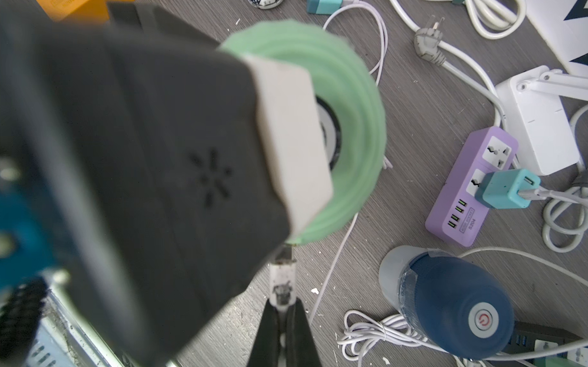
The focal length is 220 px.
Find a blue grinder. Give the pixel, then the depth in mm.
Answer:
[456,308], 198 mm

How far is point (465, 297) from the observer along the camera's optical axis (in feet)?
0.65

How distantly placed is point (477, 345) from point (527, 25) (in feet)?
1.44

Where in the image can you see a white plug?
[283, 285]

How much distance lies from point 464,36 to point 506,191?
232 millimetres

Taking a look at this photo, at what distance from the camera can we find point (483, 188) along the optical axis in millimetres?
290

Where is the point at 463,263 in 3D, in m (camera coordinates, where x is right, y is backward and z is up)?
(0.170, -0.221, -0.075)

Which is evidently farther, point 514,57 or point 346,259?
point 514,57

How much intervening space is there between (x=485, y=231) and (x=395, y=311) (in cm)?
17.3

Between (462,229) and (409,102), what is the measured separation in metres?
0.18

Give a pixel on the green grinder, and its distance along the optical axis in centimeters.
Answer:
(359, 132), 7.6 centimeters

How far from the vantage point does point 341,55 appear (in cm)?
7.1

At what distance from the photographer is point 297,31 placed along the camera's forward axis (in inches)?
2.69

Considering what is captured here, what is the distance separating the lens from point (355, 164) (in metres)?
0.08

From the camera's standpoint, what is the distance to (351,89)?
7.3 centimetres

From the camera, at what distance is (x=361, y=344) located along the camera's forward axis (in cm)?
29.5

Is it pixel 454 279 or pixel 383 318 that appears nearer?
pixel 454 279

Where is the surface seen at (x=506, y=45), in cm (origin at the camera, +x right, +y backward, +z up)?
(32.5, -34.5, 19.7)

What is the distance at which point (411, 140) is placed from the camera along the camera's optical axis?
32.1 centimetres

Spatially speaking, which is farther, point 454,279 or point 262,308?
point 262,308
